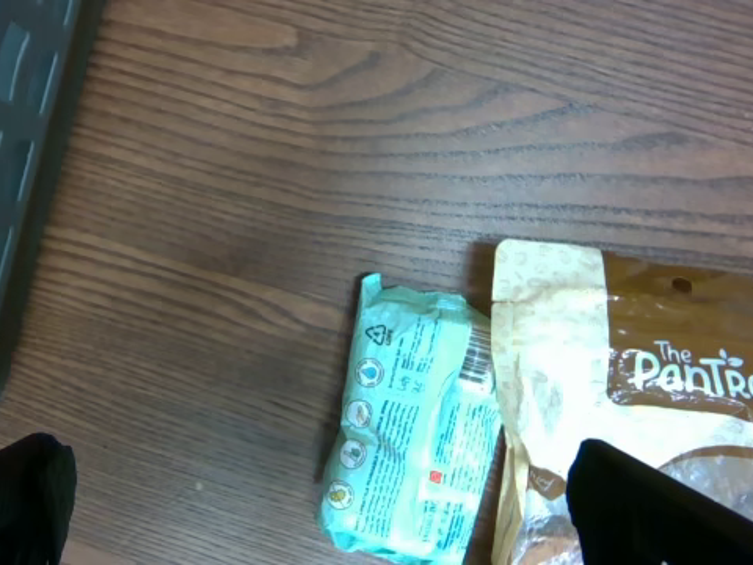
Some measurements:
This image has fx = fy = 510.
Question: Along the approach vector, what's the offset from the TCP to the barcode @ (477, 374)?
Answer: 4.5 inches

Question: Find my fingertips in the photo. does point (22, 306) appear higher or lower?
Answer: higher

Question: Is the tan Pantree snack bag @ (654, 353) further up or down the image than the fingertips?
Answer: up

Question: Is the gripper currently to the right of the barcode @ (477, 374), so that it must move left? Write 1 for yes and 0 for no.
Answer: 0

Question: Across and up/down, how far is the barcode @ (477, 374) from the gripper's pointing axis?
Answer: 2.9 inches to the right; 2.5 inches down

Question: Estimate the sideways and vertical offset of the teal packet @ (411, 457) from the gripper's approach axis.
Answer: 1.7 inches to the right; 3.8 inches down

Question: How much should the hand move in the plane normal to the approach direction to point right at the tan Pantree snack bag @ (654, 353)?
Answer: 5.1 inches to the right; 1.4 inches down

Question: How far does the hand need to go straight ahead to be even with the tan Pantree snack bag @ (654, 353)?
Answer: 3.6 inches

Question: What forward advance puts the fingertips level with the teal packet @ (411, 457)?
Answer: 3.9 inches

